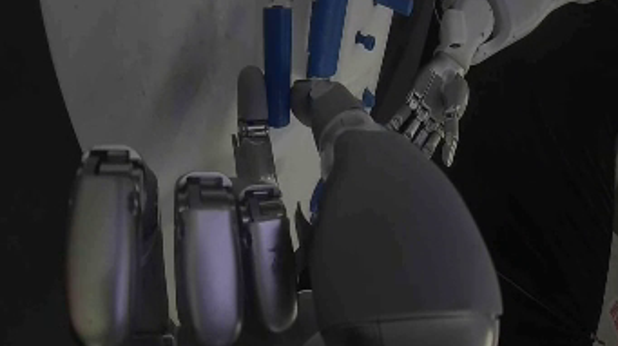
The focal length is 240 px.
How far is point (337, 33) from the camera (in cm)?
16.8
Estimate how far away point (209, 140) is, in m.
0.154
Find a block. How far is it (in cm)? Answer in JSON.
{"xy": [328, 20], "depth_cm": 16.0}
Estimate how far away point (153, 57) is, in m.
0.102
